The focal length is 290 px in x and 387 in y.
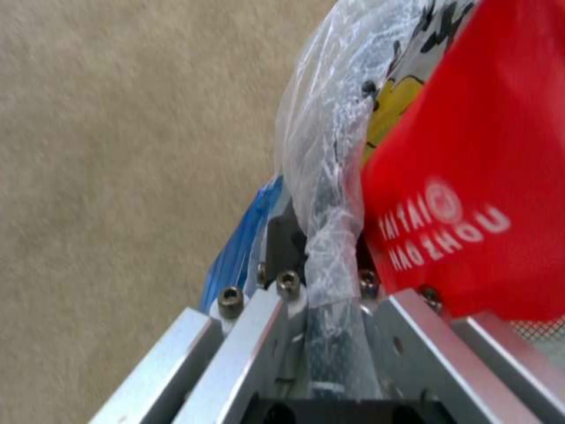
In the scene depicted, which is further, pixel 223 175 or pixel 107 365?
pixel 223 175

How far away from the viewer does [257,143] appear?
508 mm

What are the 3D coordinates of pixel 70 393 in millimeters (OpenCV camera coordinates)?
(-227, 145, 307)

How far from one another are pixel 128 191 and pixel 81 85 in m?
0.139

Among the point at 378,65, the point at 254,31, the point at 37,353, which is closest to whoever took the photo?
the point at 378,65

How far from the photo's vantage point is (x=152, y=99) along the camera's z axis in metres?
0.446

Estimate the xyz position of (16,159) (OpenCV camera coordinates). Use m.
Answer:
(-0.324, -0.049, 0.351)

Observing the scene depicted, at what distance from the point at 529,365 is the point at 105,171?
1.447ft

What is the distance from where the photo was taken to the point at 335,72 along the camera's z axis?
116 millimetres

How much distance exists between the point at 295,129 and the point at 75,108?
400mm

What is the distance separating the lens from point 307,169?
119 mm

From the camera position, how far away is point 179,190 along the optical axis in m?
0.423

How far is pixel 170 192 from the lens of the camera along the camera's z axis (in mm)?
417

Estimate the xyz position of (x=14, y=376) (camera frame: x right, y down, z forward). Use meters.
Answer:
(-0.274, 0.125, 0.294)

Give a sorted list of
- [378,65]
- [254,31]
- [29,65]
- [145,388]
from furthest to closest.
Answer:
[254,31], [29,65], [378,65], [145,388]

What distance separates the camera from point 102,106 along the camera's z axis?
1.350 feet

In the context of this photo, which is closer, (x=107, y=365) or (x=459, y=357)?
(x=459, y=357)

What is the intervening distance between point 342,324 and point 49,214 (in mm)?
393

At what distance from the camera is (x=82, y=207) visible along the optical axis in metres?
0.364

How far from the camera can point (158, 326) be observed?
362 mm

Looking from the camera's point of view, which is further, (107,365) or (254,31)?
(254,31)

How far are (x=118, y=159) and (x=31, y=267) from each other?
13.7cm
